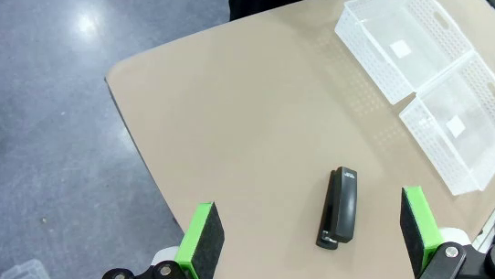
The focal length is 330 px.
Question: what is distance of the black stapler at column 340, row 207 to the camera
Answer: about 43 cm

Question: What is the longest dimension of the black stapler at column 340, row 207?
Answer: about 12 cm

